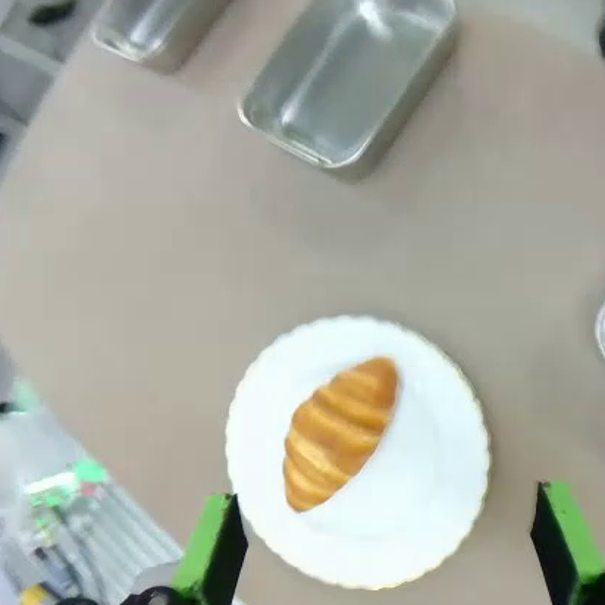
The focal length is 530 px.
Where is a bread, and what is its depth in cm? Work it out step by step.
Location: (338, 414)
Opposite edges: (285, 482), (397, 370)
Size in the image = sqrt((397 - 285)^2 + (482 - 370)^2) = 158 px
Physical size ≈ 12.8 cm
Distance = focal length * physical size / size in the image = 530 * 12.8 / 158 = 42.9 cm
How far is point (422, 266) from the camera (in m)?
0.42
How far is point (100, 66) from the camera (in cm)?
52.9
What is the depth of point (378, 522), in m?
0.42
